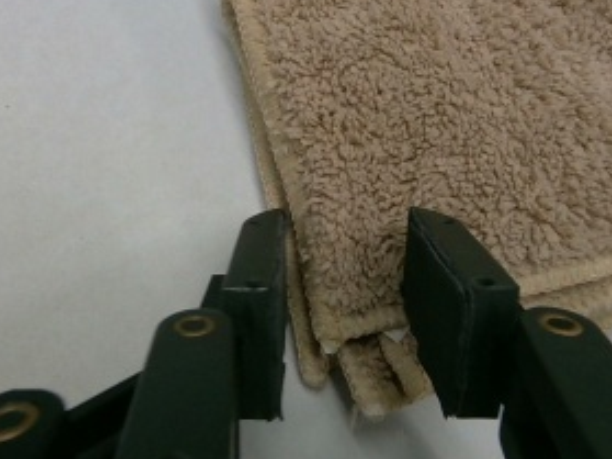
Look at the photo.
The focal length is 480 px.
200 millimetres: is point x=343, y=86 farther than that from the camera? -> No.
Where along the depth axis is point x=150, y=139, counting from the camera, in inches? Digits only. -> 5.0
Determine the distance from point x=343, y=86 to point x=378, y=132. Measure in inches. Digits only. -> 0.6
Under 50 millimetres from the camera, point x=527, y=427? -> No.
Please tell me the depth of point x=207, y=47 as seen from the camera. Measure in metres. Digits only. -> 0.142
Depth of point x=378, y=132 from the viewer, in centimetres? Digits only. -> 10.1
